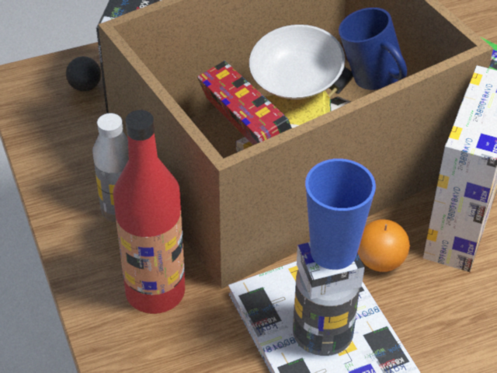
> Could you estimate how far the mug at pixel column 374, row 53 is from the camera? I need it in metres. A rough figure will do.
1.4 metres
> Tell me which of the bottle at pixel column 109, row 160 and the spot at pixel column 94, row 120 is more distant from the lens.
The spot at pixel column 94, row 120
> In the actual world, the mug at pixel column 374, row 53 is how far from the bottle at pixel column 109, row 160? I need it in metres. A rough figure will do.
0.4 metres
> the depth at the spot at pixel column 442, row 127? I need it in metres. A rough figure will do.
1.5 metres
> what's the real distance the bowl at pixel column 297, row 61 to the spot at pixel column 341, row 129
I need it in metres. A rough figure will do.
0.2 metres
